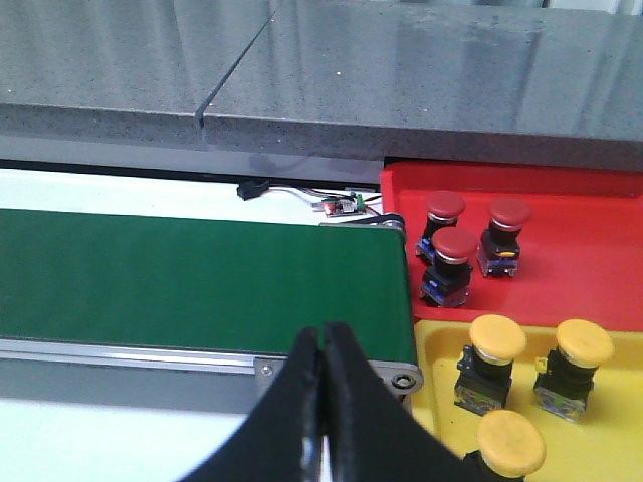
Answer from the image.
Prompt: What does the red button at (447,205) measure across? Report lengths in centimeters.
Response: 3.5 centimeters

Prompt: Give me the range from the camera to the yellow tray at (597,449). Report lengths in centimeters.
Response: 35.4 centimeters

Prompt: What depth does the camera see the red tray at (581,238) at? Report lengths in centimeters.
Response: 53.8 centimeters

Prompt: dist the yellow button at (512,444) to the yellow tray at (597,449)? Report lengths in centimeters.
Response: 12.1 centimeters

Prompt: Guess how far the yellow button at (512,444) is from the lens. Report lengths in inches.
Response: 11.0 inches

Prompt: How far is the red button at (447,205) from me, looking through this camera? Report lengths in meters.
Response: 0.462 meters

